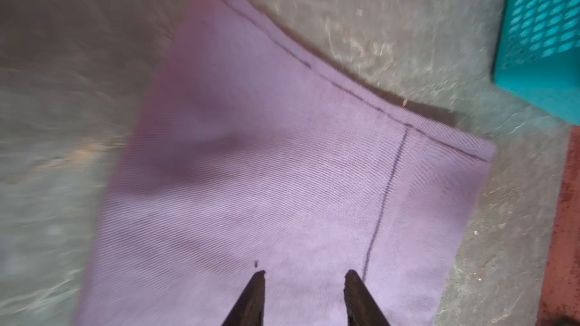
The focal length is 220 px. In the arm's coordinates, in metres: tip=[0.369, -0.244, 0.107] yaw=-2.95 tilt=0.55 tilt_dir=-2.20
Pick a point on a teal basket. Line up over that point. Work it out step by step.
Teal basket: at (555, 54)
Where the gripper would land: (256, 213)
Error right in the image: about 0.315 m
Error up in the image: about 0.143 m
Image right, in the arm's axes = (cos(yaw), sin(yaw)) = (cos(-2.95), sin(-2.95)) = (-0.982, -0.190)
Image up, in the arm's axes = (-sin(yaw), cos(yaw)) = (0.190, -0.982)
Move = error right * image right + error up * image up = 0.315 * (-0.982, -0.190) + 0.143 * (0.190, -0.982) = (-0.282, -0.200) m
New position = tip + move = (0.369, -0.244) + (-0.282, -0.200) = (0.087, -0.444) m
Length of the move = sqrt((-0.282)^2 + (-0.200)^2) = 0.346 m
Lined up already (within 0.02 m)? 0.346 >= 0.02, so no
